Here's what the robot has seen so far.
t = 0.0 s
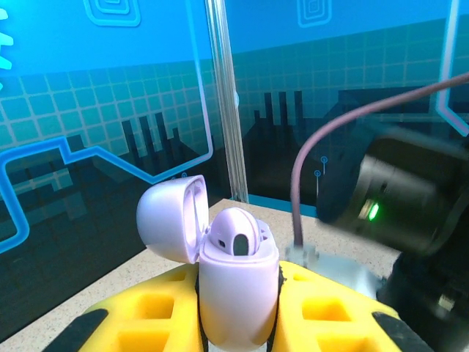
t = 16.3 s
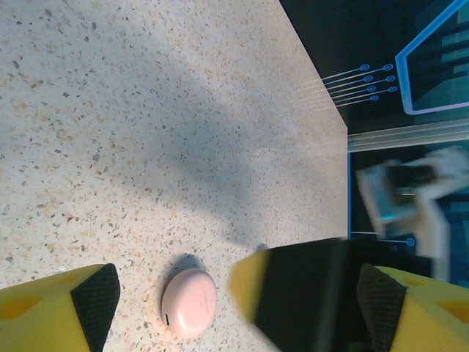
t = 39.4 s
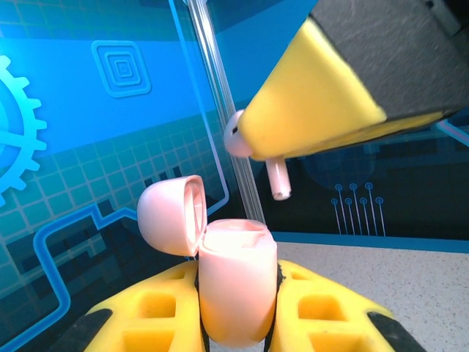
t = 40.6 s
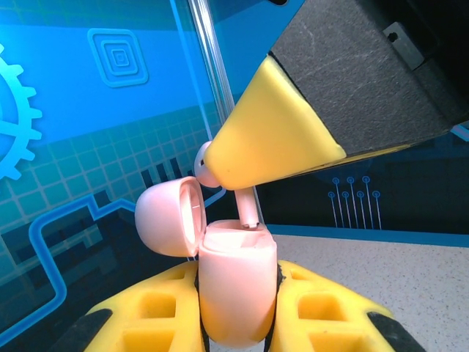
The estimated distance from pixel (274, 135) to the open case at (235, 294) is 4.4 centimeters.
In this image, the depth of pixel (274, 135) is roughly 8.2 centimeters.
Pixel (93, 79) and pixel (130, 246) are 34.2 centimeters apart.
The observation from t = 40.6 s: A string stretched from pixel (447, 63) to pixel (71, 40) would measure 60.6 centimeters.
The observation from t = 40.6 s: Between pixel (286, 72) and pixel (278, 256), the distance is 67.5 centimeters.
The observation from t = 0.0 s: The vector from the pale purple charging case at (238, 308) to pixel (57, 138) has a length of 54.7 centimeters.
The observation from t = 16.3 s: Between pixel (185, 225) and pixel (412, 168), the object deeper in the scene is pixel (185, 225).
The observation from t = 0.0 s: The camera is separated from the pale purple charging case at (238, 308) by 6.4 centimeters.
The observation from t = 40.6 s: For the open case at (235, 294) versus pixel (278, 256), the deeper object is pixel (278, 256).
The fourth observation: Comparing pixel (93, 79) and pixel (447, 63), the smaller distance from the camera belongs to pixel (447, 63).
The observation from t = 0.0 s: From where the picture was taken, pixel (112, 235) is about 60.2 centimeters away.
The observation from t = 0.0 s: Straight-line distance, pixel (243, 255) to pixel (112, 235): 60.6 centimeters.
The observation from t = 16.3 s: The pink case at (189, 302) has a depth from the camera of 20.8 centimeters.
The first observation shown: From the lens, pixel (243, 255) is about 6.6 centimeters away.
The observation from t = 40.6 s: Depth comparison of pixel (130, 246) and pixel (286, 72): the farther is pixel (130, 246).
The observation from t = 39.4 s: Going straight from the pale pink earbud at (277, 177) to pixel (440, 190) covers 66.7 centimeters.
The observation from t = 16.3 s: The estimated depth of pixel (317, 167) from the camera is 53.6 centimeters.
